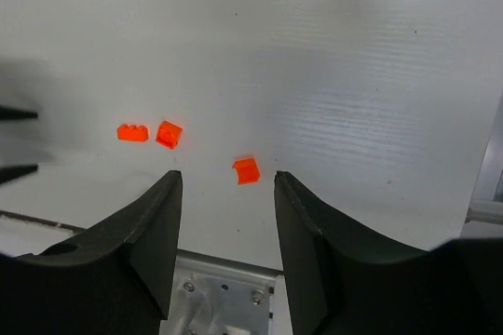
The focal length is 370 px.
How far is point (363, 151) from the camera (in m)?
0.249
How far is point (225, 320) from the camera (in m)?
0.298
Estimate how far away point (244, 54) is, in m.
0.248
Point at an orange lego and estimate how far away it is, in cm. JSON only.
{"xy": [168, 134], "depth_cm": 28.0}
